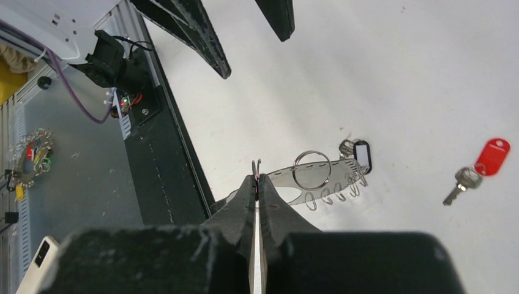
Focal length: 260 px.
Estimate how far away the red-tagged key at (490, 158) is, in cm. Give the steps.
Actual size ≈ 4.8 cm
Edges: (482, 175), (501, 139)
Apparent size = √((501 − 482)² + (175 − 139)²) = 41 px
Depth = focal length × actual size ÷ apparent size = 260 × 4.8 ÷ 41 = 30.4 cm
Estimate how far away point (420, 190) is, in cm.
32.9
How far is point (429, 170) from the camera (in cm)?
33.0
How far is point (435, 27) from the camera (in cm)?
37.1
